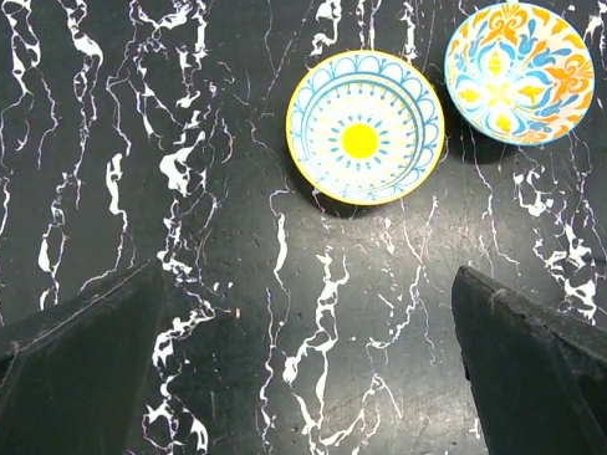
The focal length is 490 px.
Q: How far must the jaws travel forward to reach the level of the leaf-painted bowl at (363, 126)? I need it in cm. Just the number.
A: 24.5
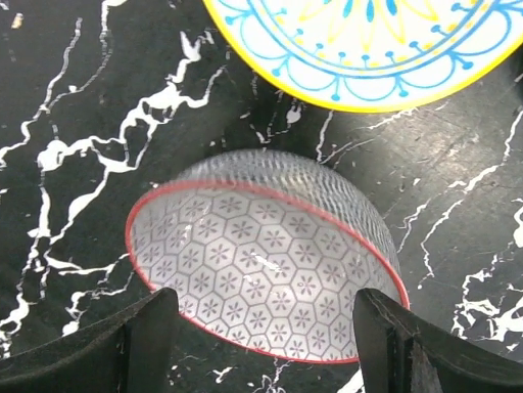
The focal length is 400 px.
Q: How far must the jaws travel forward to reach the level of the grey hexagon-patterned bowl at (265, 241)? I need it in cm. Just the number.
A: 6.0
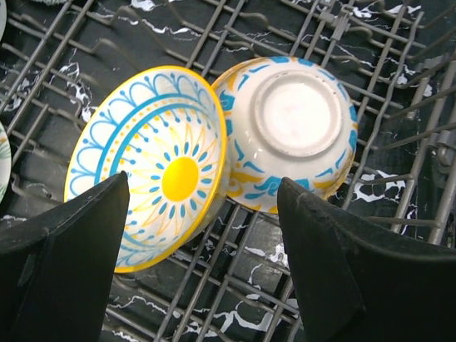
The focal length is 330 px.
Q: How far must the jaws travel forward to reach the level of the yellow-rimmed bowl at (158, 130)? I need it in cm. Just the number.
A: 7.6
